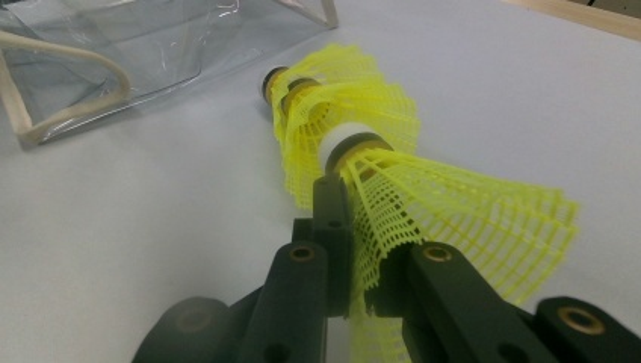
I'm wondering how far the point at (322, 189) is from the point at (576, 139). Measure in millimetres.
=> ~176 millimeters.
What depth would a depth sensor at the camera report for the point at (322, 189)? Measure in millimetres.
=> ~90 millimeters.
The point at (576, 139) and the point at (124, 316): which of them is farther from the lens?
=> The point at (576, 139).
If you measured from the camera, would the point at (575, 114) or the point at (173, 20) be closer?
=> The point at (575, 114).
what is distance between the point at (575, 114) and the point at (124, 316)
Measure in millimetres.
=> ~264 millimeters.
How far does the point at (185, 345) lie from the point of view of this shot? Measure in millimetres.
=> ~51 millimeters.
